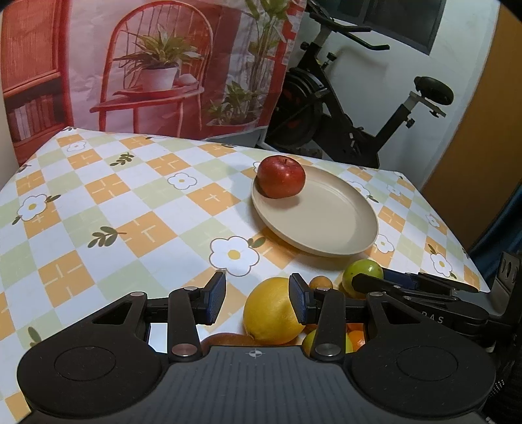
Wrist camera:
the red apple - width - 6.8 centimetres
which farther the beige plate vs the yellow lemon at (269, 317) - the beige plate
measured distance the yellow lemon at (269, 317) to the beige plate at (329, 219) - 21.2 centimetres
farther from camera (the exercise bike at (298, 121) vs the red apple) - the exercise bike
